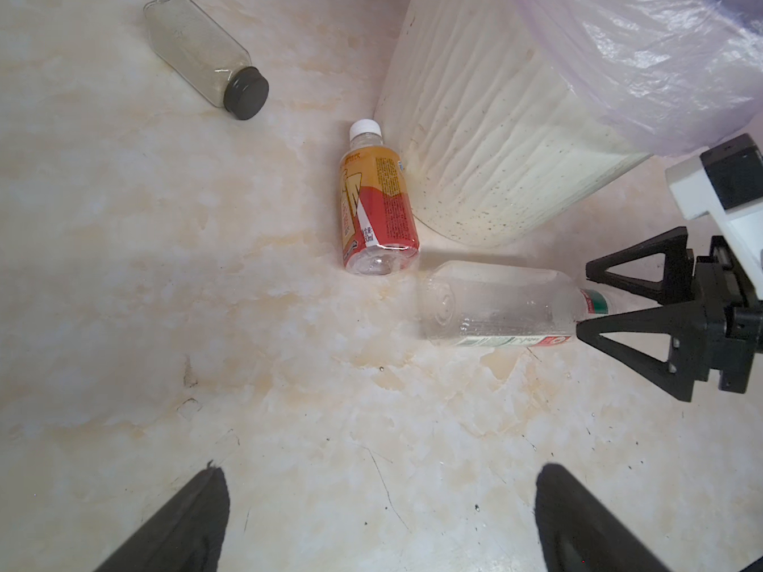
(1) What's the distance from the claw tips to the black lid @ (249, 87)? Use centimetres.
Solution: approximately 32.8 cm
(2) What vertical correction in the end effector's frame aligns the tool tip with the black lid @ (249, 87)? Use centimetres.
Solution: 7.7 cm up
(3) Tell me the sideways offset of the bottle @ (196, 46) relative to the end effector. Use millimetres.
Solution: 152 mm to the left
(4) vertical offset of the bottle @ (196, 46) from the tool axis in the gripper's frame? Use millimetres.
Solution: 106 mm up
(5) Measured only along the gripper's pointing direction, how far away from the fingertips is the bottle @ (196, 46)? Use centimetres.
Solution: approximately 30.7 cm
